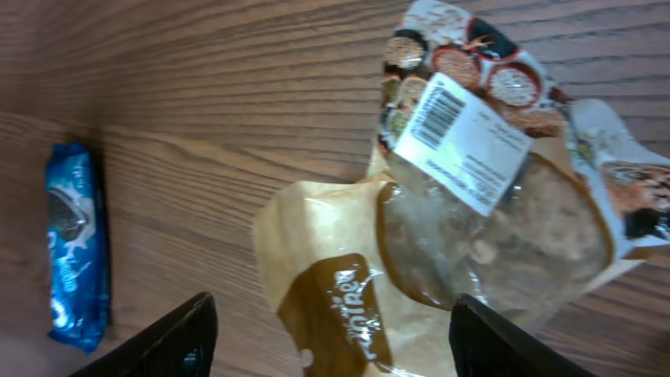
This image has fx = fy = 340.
The brown pouch at (335, 305): nearer than 20 centimetres to the end effector's fingertips? Write 1 for yes and 0 for no.
1

hmm, the blue Oreo pack at (76, 246)... left of my hand or right?
Left, judging by the image.

What's the camera's distance to the blue Oreo pack at (76, 246)?
Close to 29.4 centimetres.

